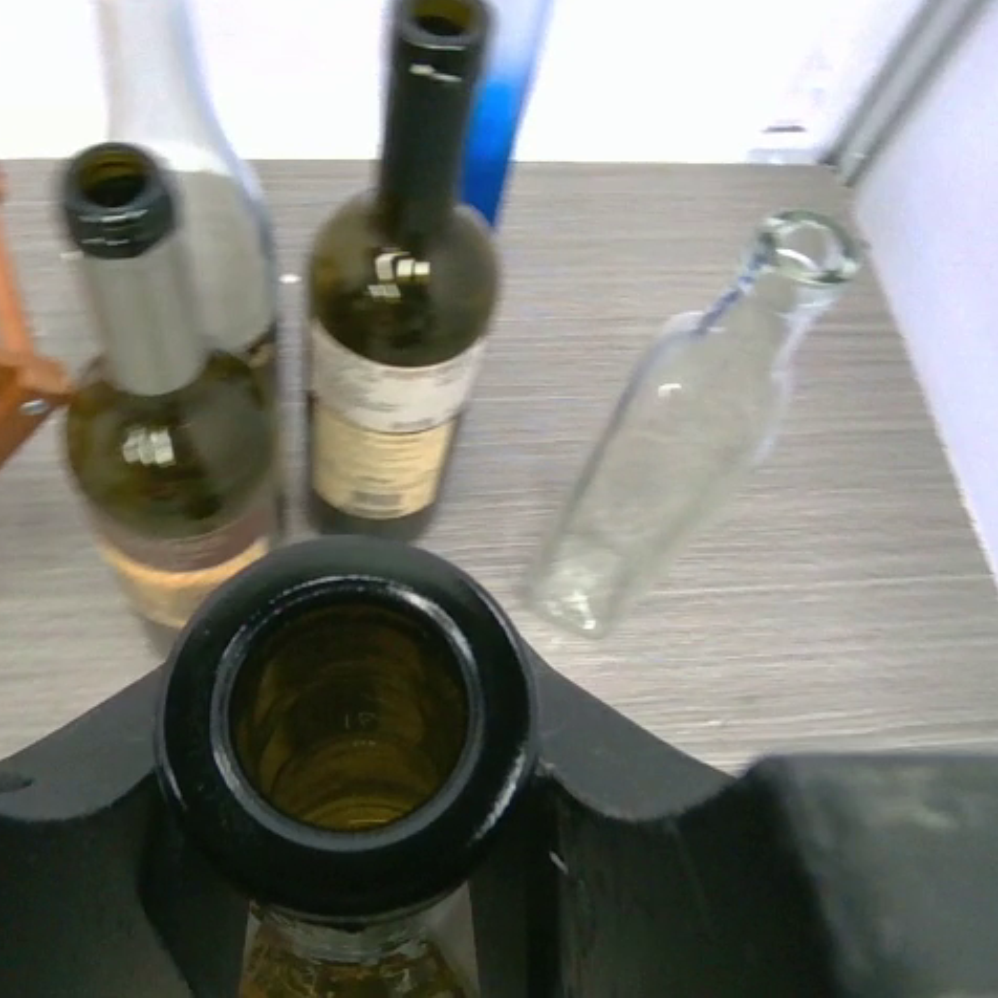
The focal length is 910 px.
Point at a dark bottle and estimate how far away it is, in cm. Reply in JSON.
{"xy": [344, 726], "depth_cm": 11.1}
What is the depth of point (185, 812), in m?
0.08
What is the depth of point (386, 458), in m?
0.39
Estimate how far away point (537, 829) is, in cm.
7.2
